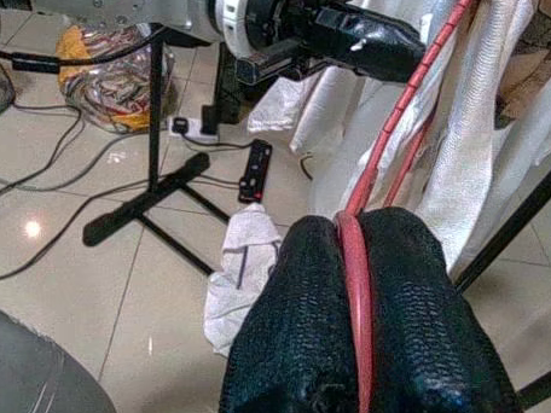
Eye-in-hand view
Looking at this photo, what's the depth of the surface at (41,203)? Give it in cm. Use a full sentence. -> The surface at (41,203) has a depth from the camera of 109.7cm.
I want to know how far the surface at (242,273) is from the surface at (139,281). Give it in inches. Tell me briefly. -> Straight-line distance, the surface at (242,273) to the surface at (139,281): 8.2in.
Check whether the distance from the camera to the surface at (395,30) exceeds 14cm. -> yep
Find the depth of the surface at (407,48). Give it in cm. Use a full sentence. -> The distance from the camera to the surface at (407,48) is 23.3cm.
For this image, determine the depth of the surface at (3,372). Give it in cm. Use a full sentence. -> The surface at (3,372) lies at roughly 38.5cm from the camera.
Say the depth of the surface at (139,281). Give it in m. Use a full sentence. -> In this image, the depth of the surface at (139,281) is roughly 1.022m.
